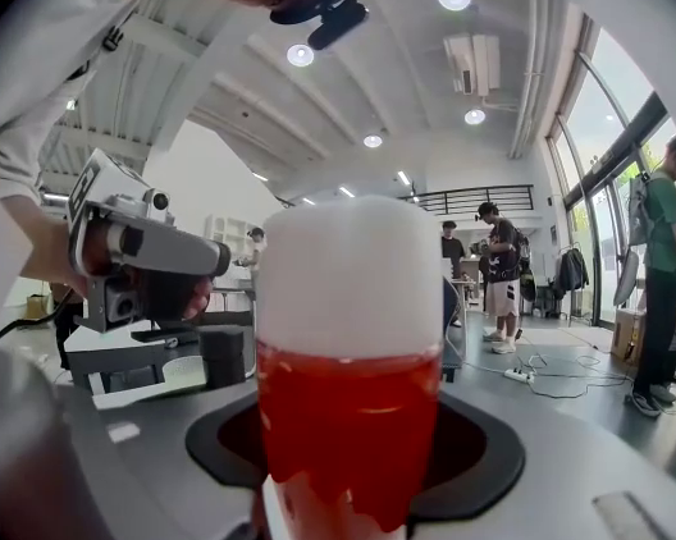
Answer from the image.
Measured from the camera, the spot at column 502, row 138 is 415.4 cm away.
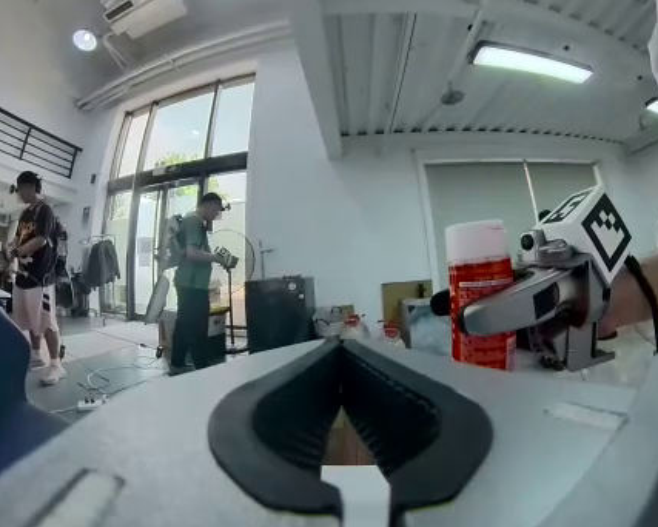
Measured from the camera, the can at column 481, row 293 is 16.2 cm away.
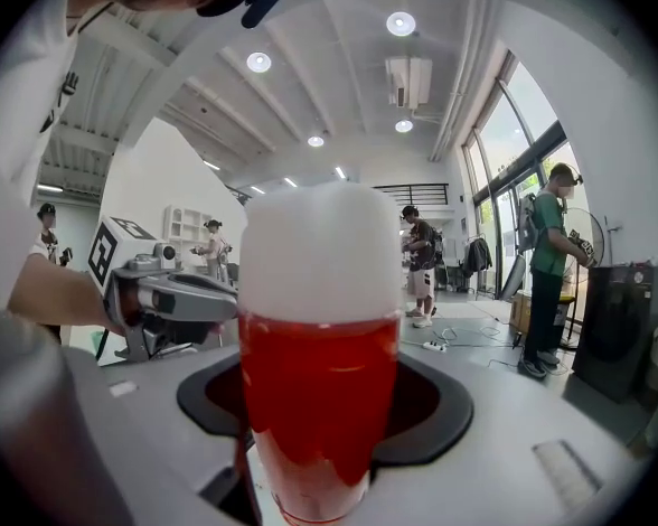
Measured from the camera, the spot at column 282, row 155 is 684.3 cm away.
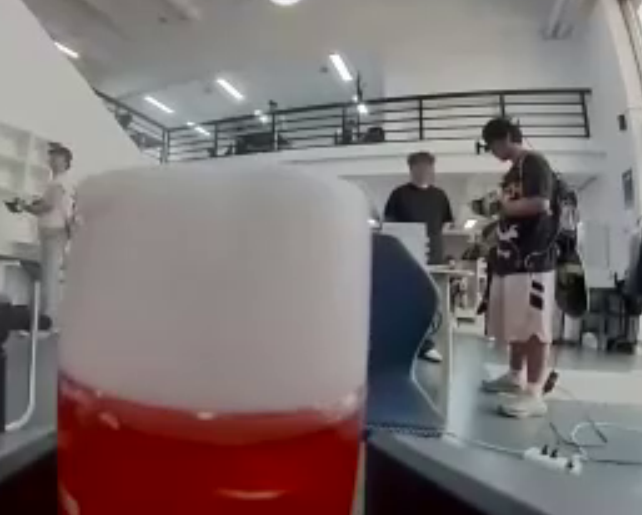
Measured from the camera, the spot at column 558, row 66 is 535.6 cm away.
